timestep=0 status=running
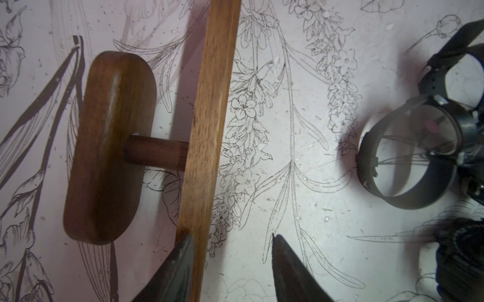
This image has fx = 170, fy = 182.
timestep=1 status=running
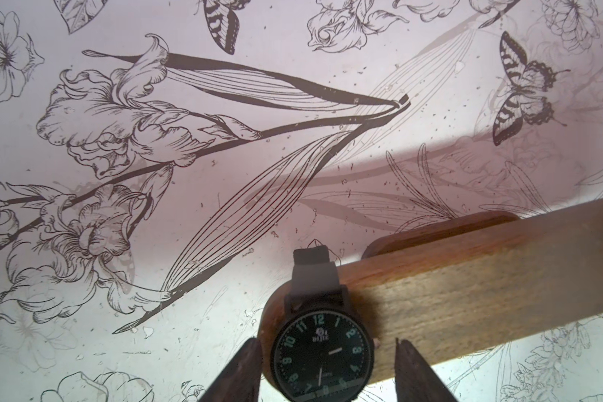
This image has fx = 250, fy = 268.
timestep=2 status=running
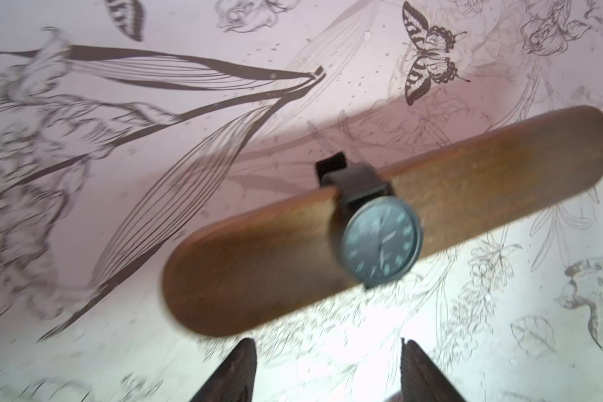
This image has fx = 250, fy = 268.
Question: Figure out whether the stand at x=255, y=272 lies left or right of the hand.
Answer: left

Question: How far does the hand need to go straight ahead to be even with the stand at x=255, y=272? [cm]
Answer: 2.6

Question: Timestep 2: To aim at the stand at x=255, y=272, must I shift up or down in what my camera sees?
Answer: up

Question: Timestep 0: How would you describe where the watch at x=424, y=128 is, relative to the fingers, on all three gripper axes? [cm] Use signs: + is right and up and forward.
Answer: (14.7, 4.2, 6.0)

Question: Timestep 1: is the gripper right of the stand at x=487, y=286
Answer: No.

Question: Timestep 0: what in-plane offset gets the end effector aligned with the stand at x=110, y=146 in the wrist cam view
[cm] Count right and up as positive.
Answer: (-7.7, 4.1)

